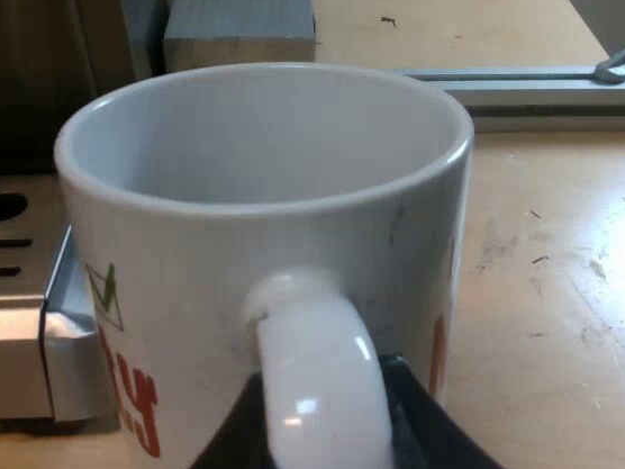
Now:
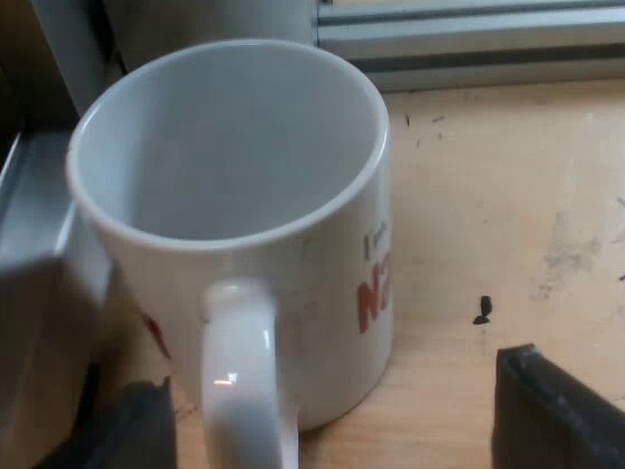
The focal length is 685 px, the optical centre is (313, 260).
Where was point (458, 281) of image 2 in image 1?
hidden
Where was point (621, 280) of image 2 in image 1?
[533, 263]
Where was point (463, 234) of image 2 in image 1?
hidden
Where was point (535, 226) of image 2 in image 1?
[473, 228]
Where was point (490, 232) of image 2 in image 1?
hidden
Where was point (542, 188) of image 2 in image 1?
[477, 203]
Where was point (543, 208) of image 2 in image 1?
[478, 216]
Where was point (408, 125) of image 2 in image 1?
hidden
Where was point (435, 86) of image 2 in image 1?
hidden
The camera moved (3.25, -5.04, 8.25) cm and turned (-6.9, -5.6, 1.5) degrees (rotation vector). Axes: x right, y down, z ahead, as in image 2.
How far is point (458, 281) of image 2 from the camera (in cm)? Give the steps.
In image 1: hidden, so can't triangulate
Estimated depth ≈ 25.8 cm
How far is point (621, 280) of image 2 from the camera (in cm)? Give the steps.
In image 1: (533, 263)
Lens distortion: small
With the camera's turn undone = (533, 263) rotated by (6.9, 5.6, -1.5) degrees = (610, 172)
Disparity in y = 172 - 280 = -108 px
Pixels from centre = 172 - 260 = -88 px
Depth = (focal length × move down - pixels from centre × move ahead) / disparity = (685 × (-5.04) - (-88) × 8.25) / (-108) = (-3452.4 - (-726)) / (-108) = -2726.4 / (-108) = 25.2 cm
